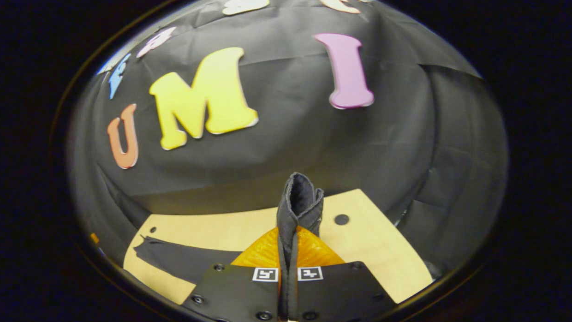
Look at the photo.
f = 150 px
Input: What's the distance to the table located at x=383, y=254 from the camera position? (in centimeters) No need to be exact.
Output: 25 centimeters
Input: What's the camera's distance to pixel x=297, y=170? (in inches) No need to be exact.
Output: 19 inches
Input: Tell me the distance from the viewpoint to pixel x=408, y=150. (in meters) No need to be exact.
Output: 0.48 meters
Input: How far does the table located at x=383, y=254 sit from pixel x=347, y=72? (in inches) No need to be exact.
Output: 24 inches
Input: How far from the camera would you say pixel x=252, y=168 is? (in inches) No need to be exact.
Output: 18 inches
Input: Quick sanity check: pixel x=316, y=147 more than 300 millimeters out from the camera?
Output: Yes
